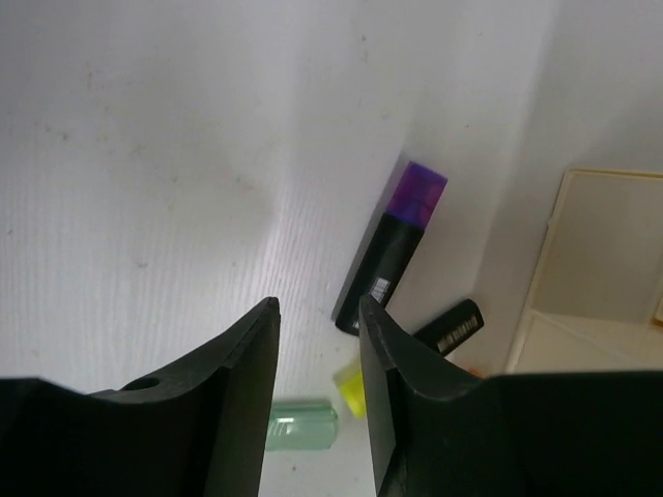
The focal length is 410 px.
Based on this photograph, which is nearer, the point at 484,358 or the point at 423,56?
the point at 423,56

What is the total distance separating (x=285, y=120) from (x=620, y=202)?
19.7 centimetres

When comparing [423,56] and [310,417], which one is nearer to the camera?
[423,56]

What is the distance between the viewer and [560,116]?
26.0 centimetres

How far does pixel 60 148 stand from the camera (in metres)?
0.18

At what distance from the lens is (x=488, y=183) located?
0.26 metres

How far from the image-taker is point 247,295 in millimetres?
224

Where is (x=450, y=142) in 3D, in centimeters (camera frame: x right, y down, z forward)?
(6.8, -6.4, 24.0)

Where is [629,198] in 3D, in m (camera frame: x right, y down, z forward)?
(0.169, -0.030, 0.231)

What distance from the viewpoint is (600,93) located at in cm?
26.6

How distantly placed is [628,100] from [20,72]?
0.35 meters

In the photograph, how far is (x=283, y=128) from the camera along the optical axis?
0.21 meters

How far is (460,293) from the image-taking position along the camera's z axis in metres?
0.27

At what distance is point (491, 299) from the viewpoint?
281mm

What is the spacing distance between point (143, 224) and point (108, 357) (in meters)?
0.07

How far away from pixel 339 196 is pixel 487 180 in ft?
0.32

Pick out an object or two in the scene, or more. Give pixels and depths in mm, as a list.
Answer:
- purple cap (418,195): 226 mm
- green marker (304,427): 245 mm
- yellow cap (355,390): 250 mm

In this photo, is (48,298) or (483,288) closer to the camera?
(48,298)
